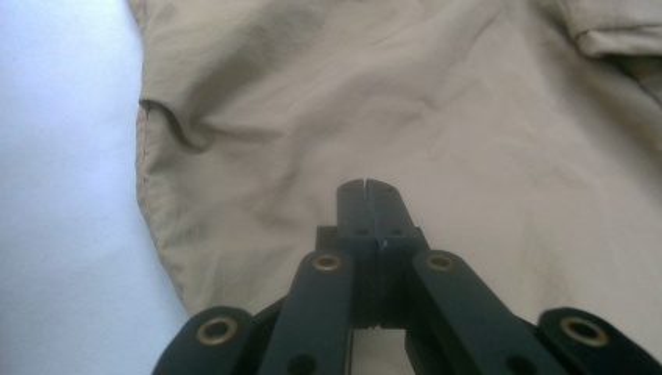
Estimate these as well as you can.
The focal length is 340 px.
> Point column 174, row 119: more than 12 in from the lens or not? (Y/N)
N
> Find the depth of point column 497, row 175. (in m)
0.179 m
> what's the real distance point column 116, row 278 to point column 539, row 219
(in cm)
19.3 cm
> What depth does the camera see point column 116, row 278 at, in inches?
4.8 in
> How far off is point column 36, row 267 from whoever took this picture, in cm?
11.7 cm
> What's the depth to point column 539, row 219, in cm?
17.4 cm
